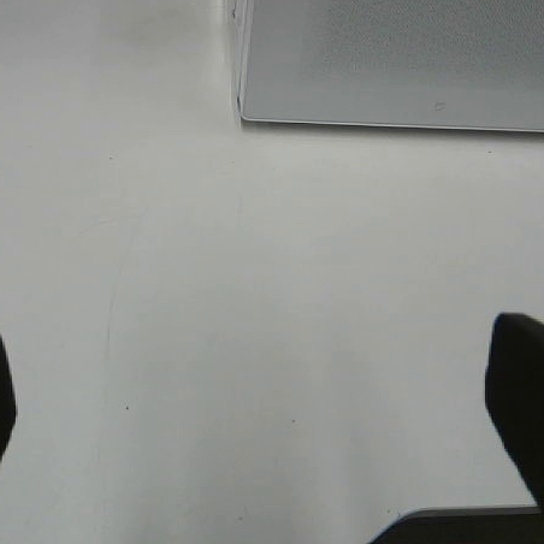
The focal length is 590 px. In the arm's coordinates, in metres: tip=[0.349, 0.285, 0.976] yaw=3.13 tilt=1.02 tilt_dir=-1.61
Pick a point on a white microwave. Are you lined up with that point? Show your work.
White microwave: pixel (435, 45)
Spot straight below the gripper: below the image
Gap right in the image: about 0.162 m
Gap up in the image: about 0.369 m
Image right, in the arm's axes = (cos(yaw), sin(yaw)) = (cos(3.13), sin(3.13)) = (-1.000, 0.012)
Image up, in the arm's axes = (-sin(yaw), cos(yaw)) = (-0.012, -1.000)
Move = gap right * image right + gap up * image up = 0.162 * (-1.000, 0.012) + 0.369 * (-0.012, -1.000) = (-0.166, -0.367) m
New position = tip + move = (0.349, 0.285) + (-0.166, -0.367) = (0.183, -0.082) m
Distance to move = sqrt((-0.166)^2 + (-0.367)^2) = 0.403 m
Lined up (within 0.02 m)? 0.403 >= 0.02, so no
